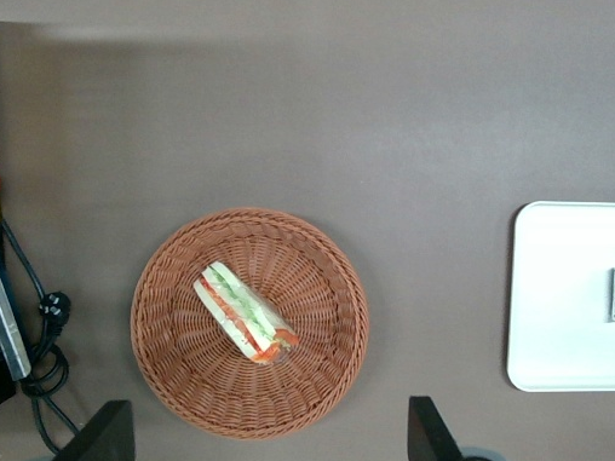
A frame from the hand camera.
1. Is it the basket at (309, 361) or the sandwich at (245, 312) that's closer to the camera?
The sandwich
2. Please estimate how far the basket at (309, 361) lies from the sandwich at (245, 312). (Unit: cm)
Approx. 14.0 centimetres
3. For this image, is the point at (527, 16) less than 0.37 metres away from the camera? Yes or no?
No
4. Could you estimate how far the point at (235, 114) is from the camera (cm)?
Approx. 62.8 centimetres
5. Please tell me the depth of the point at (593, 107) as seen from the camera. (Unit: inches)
Approx. 24.5 inches
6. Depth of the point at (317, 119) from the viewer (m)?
Approx. 0.627 metres
